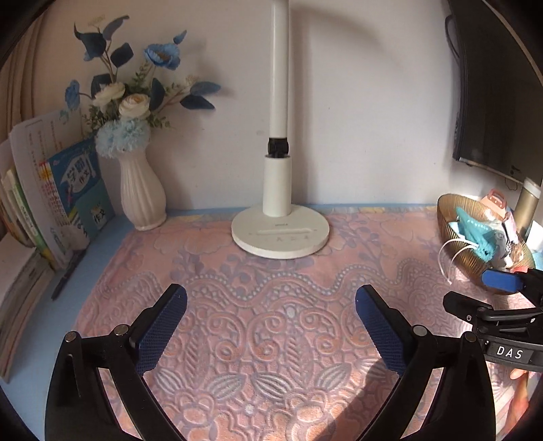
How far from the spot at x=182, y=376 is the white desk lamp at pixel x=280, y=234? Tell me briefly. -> Best guess: 230 mm.
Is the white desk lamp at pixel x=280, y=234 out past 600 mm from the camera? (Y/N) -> N
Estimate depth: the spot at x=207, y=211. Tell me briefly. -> Close to 426 mm.
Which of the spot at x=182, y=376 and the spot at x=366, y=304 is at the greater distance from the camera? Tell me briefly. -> It's the spot at x=182, y=376.
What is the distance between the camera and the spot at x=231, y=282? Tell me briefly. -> It's 254 mm away.
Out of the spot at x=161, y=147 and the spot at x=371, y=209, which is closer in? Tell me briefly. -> Pretty sure it's the spot at x=161, y=147.
